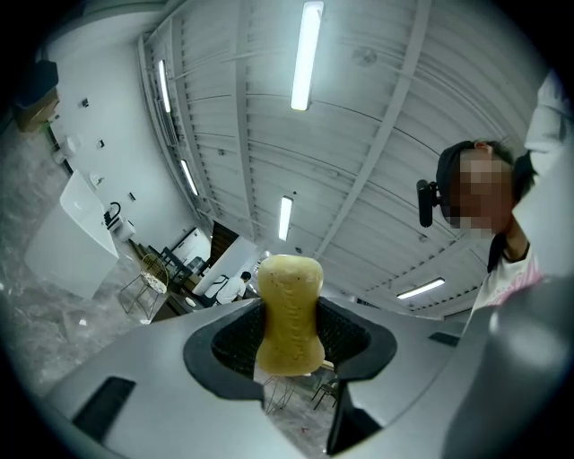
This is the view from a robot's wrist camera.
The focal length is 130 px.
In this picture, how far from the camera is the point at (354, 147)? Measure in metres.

1.37 m.

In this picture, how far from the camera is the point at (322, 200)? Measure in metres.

2.17 m.

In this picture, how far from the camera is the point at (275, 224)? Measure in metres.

3.36 m.

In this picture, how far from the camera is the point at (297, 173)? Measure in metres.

2.03 m.

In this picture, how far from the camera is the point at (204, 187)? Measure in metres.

3.42 m.

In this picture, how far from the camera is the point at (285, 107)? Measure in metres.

1.36 m.

